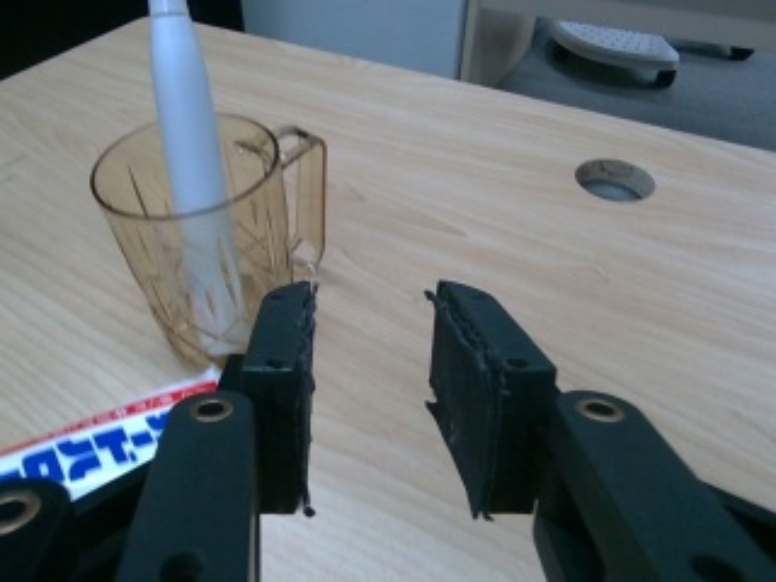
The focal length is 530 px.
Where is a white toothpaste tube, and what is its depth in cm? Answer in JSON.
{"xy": [81, 454], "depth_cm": 20.5}
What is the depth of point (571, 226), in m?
0.323
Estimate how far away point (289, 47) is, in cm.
54.0
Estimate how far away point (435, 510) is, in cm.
21.1
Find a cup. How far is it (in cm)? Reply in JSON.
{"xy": [270, 214], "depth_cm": 22.0}
